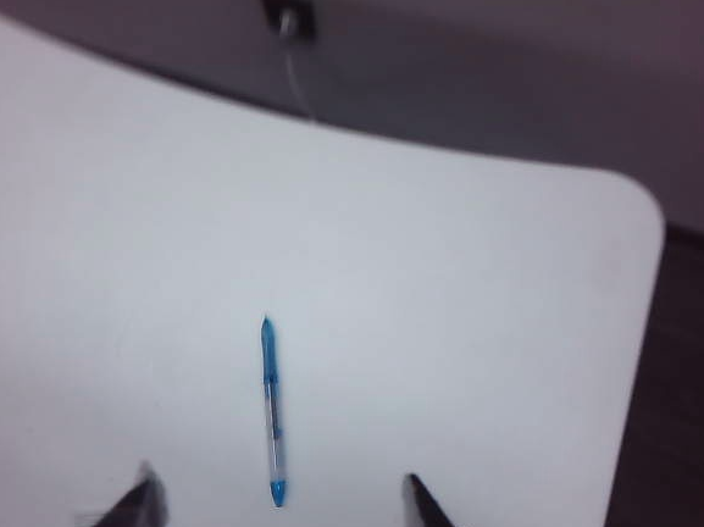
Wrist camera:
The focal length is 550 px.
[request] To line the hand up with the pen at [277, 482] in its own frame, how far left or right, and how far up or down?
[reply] left: 37 mm; down: 263 mm
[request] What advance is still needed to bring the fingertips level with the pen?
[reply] approximately 200 mm
